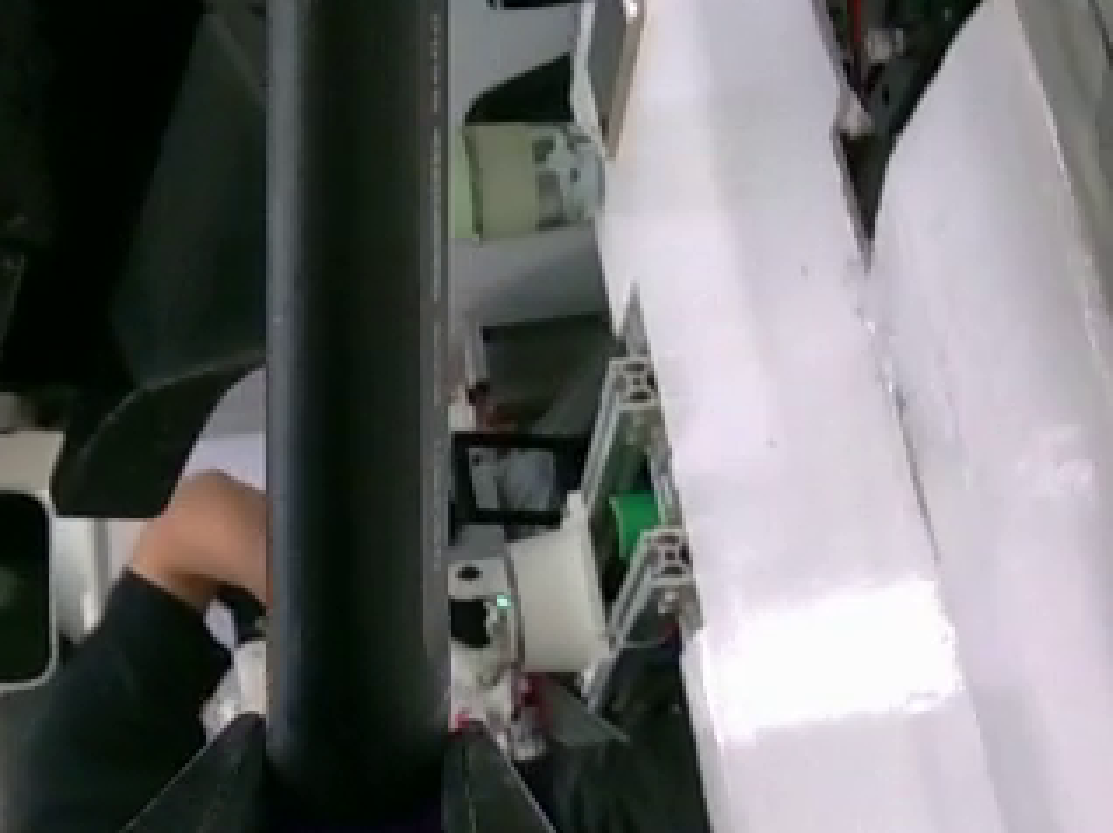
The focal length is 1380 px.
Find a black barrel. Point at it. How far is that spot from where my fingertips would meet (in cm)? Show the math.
Where the fingertips would meet: at (361, 741), depth: about 14.9 cm
Black barrel: at (358, 12), depth: about 10.8 cm
Forward = object depth - fingertip depth = 10.8 - 14.9 = -4.1 cm
Right of the fingertips: about 0.1 cm
Down from the fingertips: about -6.3 cm
Straight-line distance = sqrt(forward^2 + right^2 + down^2) = sqrt((-4.1)^2 + 0.1^2 + (-6.3)^2) = 7.5 cm
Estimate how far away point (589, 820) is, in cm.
111.5
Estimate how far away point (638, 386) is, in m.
0.886
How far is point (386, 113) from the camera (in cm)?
11.0
